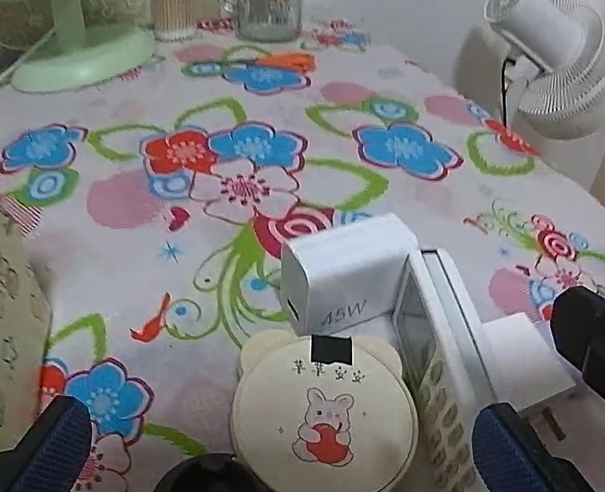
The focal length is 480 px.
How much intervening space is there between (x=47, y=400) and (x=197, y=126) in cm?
24.7

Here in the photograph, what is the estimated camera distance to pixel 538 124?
0.715 meters

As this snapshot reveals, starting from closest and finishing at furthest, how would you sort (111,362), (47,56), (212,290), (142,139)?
(111,362), (212,290), (142,139), (47,56)

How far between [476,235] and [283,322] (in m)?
0.136

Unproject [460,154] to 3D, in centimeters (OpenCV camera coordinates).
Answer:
(12.3, -7.1, 35.5)

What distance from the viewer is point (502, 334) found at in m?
0.197

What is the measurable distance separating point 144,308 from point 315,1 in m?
0.592

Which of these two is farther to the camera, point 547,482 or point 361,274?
point 361,274

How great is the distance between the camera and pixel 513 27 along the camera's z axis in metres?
0.631

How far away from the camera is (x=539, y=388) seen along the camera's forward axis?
6.91 inches

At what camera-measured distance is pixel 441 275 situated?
0.198m

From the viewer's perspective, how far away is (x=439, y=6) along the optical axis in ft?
2.398

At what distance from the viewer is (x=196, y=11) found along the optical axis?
539mm

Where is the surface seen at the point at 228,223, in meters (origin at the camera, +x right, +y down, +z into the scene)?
(-0.043, -0.013, 0.280)

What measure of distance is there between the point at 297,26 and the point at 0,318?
48.6 centimetres

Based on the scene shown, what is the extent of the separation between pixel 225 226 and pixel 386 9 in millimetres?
592

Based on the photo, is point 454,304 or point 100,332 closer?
point 454,304

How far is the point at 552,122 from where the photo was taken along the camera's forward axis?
682 millimetres

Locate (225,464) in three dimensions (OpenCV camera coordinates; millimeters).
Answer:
(-28, 80, 162)

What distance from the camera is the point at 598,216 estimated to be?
1.018ft

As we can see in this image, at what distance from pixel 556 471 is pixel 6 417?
0.562ft

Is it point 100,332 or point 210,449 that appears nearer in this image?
point 210,449

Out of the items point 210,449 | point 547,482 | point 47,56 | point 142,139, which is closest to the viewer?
point 547,482
